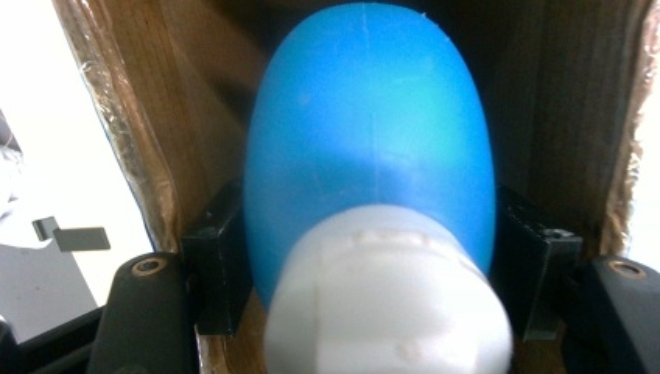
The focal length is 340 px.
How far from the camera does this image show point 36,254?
1.015 meters

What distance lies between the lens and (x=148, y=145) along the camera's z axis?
0.068 meters

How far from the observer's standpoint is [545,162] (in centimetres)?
7.6

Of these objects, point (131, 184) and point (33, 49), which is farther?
point (33, 49)

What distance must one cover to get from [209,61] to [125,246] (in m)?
0.240

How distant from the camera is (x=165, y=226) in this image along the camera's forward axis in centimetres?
6.5

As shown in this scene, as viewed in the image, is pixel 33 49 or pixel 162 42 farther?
pixel 33 49

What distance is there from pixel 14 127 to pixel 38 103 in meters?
0.030

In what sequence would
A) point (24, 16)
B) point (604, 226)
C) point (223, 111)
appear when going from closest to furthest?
1. point (604, 226)
2. point (223, 111)
3. point (24, 16)

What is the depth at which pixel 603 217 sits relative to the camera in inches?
2.39

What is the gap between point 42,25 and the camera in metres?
0.222

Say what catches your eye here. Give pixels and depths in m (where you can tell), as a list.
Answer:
- blue bottle [374,148]: 0.063 m
- white cap [389,298]

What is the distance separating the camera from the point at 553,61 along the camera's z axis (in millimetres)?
78

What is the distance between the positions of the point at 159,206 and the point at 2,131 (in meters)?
1.147

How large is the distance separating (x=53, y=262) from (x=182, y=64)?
49.81 inches

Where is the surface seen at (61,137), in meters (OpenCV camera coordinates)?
(-0.200, -0.037, 0.250)

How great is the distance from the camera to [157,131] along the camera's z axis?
72 mm

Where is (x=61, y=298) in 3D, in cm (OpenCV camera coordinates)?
(-86.1, 35.5, 107.2)
